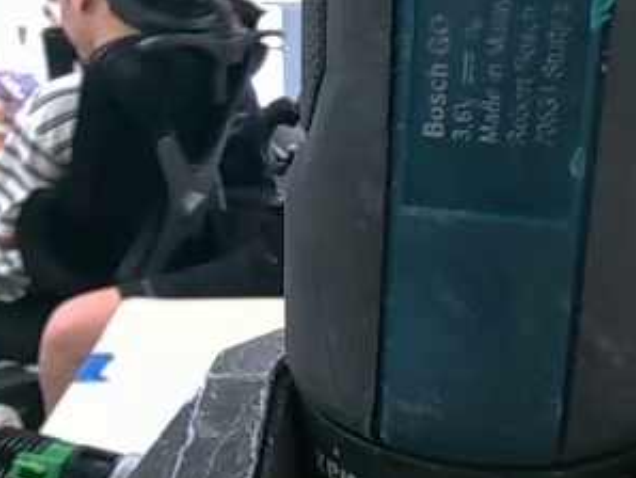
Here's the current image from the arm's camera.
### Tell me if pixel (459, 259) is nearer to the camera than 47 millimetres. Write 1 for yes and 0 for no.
0

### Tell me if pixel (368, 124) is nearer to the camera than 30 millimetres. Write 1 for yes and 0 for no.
0

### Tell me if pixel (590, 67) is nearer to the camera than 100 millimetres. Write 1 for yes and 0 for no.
1

